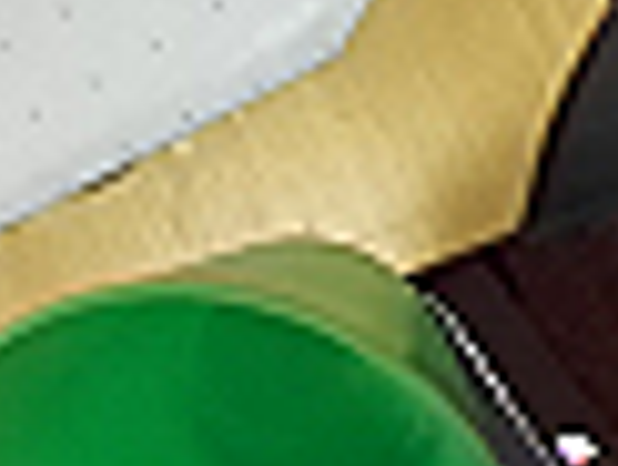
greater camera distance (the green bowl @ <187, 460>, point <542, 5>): Point <542, 5>
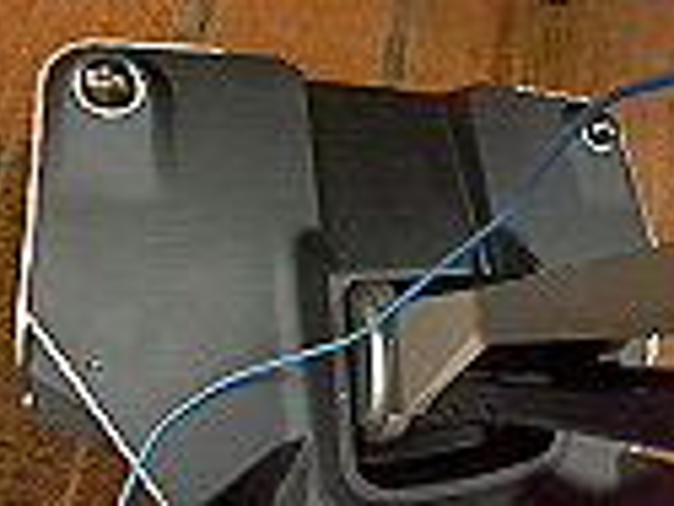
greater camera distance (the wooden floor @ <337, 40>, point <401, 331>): The wooden floor @ <337, 40>
